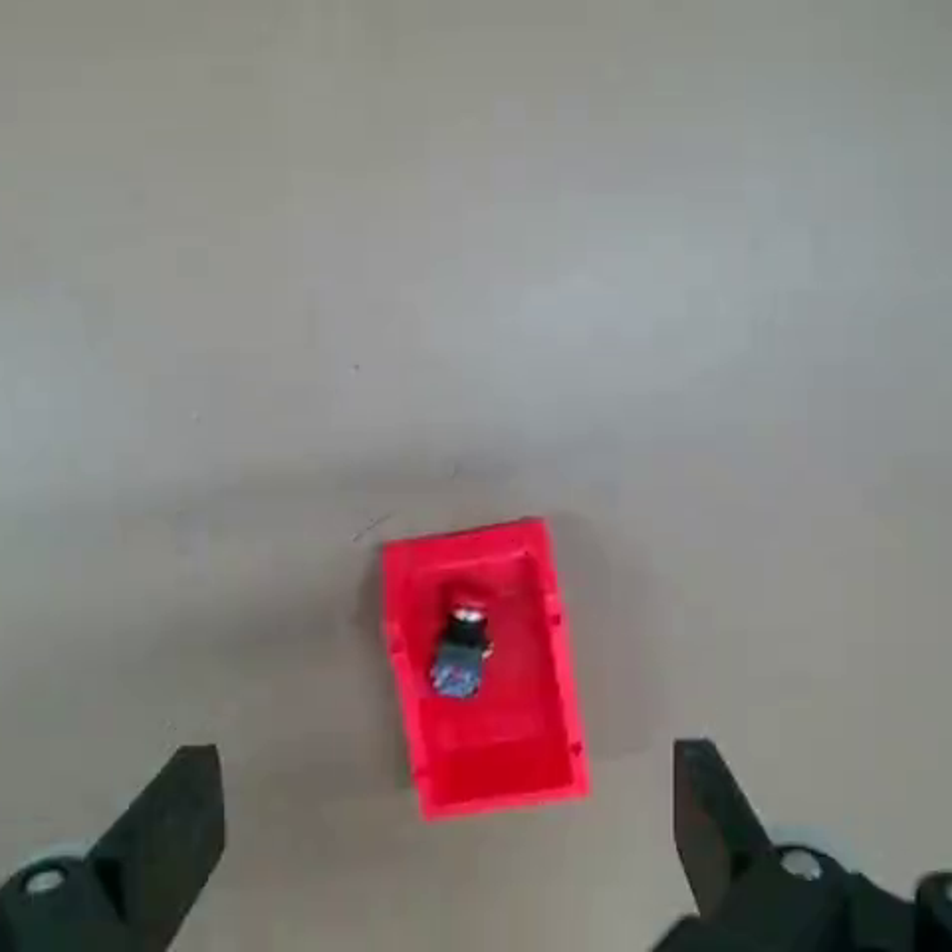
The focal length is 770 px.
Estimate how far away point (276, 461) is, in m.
0.550
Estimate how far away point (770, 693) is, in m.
0.580
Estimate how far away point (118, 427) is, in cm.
54.5
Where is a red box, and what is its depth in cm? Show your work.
Position in the image: (522, 742)
Edge pixels: (459, 532), (504, 808)
Apparent size = √((504 − 459)² + (808 − 532)²) = 280 px
Real size ≈ 18.8 cm
Distance = focal length × real size / apparent size = 770 × 18.8 / 280 = 51.7 cm
